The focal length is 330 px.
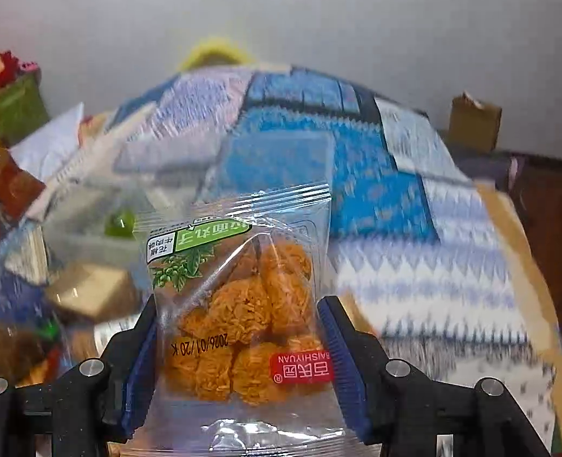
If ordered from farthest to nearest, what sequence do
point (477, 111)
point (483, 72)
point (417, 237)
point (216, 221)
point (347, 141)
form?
point (483, 72) → point (477, 111) → point (347, 141) → point (417, 237) → point (216, 221)

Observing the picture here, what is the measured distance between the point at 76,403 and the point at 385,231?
302 millimetres

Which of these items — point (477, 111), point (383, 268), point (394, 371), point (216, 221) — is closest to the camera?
point (394, 371)

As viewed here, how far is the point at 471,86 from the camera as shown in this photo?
1.236 metres

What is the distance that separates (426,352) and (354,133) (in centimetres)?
34.7

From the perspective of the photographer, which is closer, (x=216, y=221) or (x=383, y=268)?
(x=216, y=221)

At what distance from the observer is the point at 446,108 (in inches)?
52.24

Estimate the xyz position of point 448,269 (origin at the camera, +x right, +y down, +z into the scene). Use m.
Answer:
(0.152, 0.037, 0.275)

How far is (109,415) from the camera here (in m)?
0.058

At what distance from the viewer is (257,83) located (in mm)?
556

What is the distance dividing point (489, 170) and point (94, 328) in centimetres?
130.2

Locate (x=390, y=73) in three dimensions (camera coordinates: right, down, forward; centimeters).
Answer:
(47.8, -64.5, 125.7)

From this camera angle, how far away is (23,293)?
0.969 ft

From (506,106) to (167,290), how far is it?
68.06 inches

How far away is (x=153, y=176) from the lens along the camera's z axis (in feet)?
1.400

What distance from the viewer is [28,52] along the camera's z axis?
1175mm

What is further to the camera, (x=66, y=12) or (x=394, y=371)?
(x=66, y=12)

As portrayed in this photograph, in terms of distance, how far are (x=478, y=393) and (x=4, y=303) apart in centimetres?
41.7

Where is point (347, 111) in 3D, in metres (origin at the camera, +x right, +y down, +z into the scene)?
(0.112, -0.188, 0.517)

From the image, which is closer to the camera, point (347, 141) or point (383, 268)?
point (383, 268)

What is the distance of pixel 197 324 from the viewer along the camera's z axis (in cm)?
10.4

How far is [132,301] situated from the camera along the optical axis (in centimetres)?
25.8

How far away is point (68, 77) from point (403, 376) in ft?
5.941
